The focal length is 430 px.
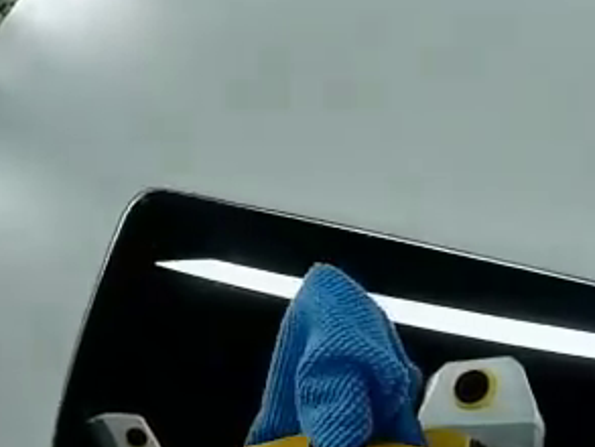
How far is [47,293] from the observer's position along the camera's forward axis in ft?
0.693

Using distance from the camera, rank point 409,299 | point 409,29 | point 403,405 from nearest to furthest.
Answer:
1. point 403,405
2. point 409,299
3. point 409,29

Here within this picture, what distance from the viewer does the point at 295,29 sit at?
210 millimetres

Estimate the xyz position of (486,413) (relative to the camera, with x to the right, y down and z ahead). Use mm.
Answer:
(55, 55, 108)

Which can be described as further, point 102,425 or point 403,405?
point 102,425

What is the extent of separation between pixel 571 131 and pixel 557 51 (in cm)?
4.2

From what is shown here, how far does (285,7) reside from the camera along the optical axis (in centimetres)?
22.2

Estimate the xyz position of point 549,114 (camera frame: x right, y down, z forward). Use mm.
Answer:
(96, -43, 140)

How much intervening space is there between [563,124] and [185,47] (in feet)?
0.693

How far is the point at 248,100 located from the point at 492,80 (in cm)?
11.2

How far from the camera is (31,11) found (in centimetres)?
46.4

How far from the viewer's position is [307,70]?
194mm

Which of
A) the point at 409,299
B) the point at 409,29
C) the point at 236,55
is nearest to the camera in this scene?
the point at 409,299

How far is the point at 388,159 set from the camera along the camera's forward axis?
15.9cm

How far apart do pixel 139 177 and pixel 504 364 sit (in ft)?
0.613

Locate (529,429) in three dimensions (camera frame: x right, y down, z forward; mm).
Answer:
(66, 59, 100)

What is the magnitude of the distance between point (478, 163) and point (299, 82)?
9.2 centimetres

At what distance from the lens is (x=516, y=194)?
0.135 metres

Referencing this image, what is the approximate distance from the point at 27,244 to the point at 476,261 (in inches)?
10.09

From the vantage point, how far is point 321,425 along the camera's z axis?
0.096m

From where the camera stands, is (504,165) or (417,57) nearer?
(504,165)

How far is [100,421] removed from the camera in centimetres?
16.2

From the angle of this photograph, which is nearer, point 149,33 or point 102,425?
point 102,425
